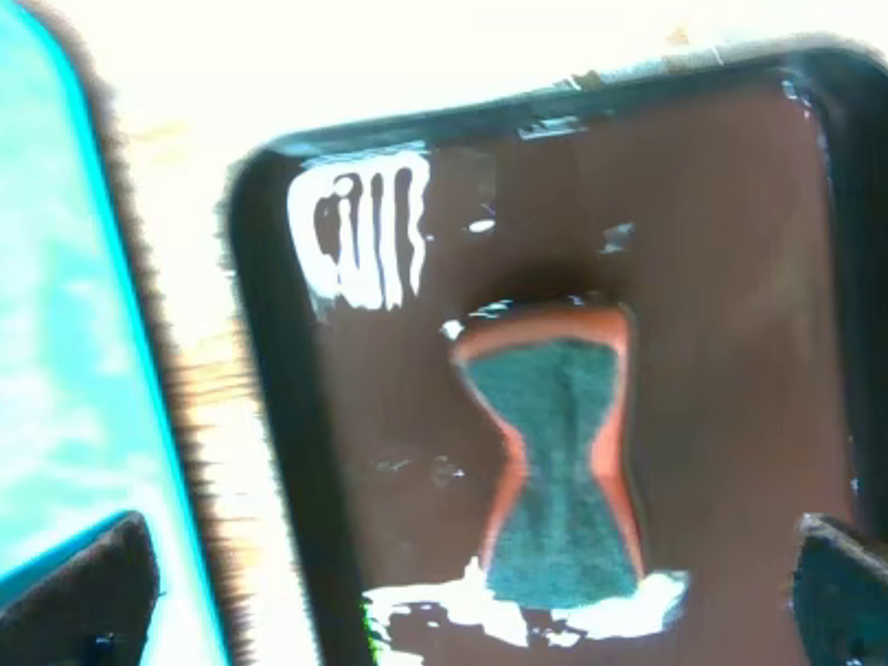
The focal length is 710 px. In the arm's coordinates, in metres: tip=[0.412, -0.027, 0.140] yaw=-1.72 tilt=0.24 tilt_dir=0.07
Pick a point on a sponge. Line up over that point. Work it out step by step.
Sponge: pixel (544, 358)
Going straight down, the gripper lands at: (495, 331)
Gap right in the picture ≈ 0.014 m
Gap up in the picture ≈ -0.006 m
Picture right, in the arm's axes = (cos(yaw), sin(yaw)) = (cos(-1.72), sin(-1.72)) = (-0.149, -0.989)
Picture up, in the arm's axes = (-sin(yaw), cos(yaw)) = (0.989, -0.149)
Move = gap right × picture right + gap up × picture up = 0.014 × (-0.149, -0.989) + (-0.006) × (0.989, -0.149) = (-0.008, -0.013) m
Goal = tip + move = (0.412, -0.027) + (-0.008, -0.013) = (0.404, -0.040) m
Distance to move = √((-0.008)² + (-0.013)²) = 0.015 m
Lined up before the move (within 0.02 m)? 0.015 < 0.02, so yes
